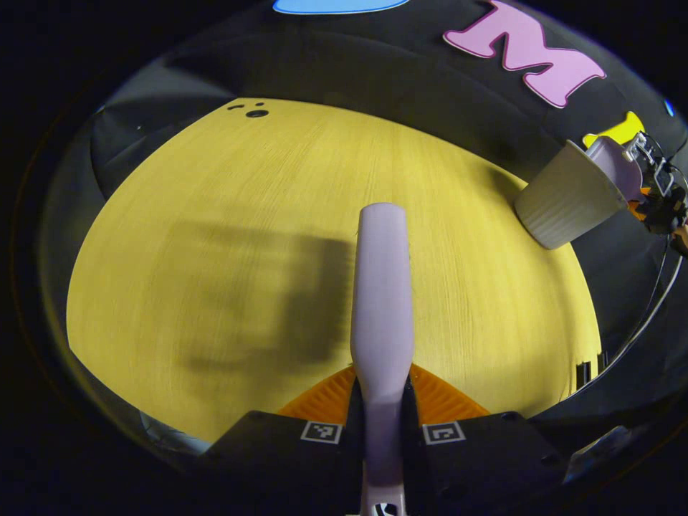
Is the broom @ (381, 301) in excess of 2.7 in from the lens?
Yes

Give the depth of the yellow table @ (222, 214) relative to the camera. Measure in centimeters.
24.0 cm

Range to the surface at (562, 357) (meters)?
0.234 m

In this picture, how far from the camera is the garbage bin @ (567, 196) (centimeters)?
27.0 cm

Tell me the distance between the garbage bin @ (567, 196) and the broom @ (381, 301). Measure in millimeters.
471 mm

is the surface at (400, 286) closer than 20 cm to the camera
Yes

